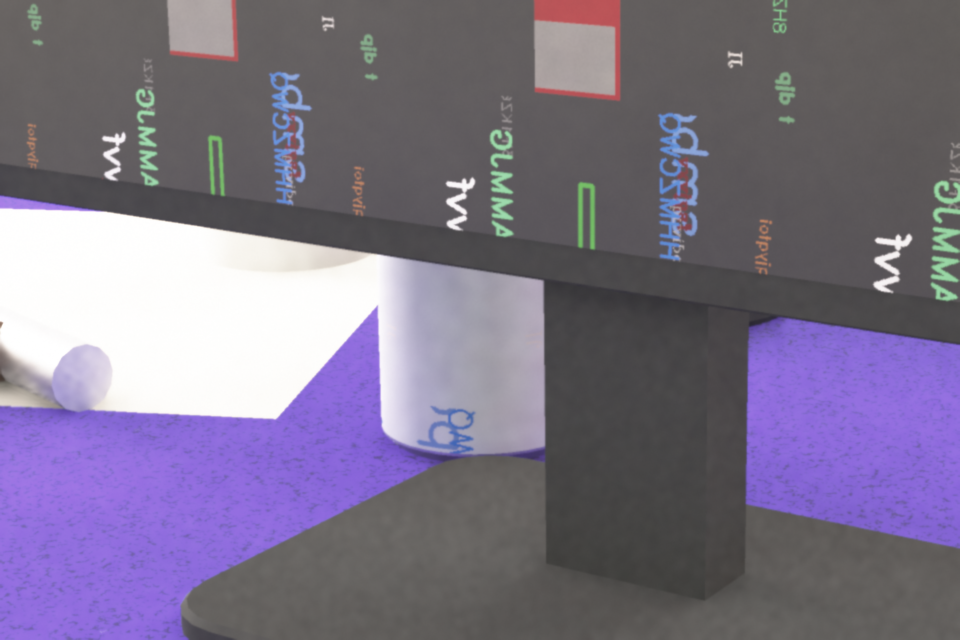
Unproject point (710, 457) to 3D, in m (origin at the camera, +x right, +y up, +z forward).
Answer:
(0.066, -0.040, 0.657)

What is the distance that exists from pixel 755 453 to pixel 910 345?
0.153 metres

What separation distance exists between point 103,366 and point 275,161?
0.205m

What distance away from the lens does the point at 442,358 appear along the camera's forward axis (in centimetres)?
80.3

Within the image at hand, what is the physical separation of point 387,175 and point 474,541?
0.120 m

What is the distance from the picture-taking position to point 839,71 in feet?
1.941

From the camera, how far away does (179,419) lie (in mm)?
869

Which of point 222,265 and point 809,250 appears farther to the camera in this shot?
point 222,265

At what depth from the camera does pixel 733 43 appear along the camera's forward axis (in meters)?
0.607

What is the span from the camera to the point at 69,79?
0.748 m

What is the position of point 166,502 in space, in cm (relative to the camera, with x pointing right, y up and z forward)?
(-10.7, -6.3, 78.3)

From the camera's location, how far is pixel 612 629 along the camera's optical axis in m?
0.649

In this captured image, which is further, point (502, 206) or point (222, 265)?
point (222, 265)

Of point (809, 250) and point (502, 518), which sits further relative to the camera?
point (502, 518)

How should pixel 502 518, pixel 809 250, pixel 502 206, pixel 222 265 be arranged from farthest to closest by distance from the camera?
pixel 222 265, pixel 502 518, pixel 502 206, pixel 809 250

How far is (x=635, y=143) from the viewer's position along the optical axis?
632 mm

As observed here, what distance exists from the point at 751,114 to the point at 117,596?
0.820ft

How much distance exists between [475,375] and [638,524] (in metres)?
0.142

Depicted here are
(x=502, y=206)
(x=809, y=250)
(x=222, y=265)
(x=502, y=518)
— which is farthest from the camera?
(x=222, y=265)

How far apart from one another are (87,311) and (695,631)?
1.475 ft

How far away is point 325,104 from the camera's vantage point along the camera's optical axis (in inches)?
27.16

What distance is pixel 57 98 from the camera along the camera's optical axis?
2.470 ft

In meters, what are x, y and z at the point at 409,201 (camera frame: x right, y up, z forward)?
(-0.021, 0.035, 0.681)
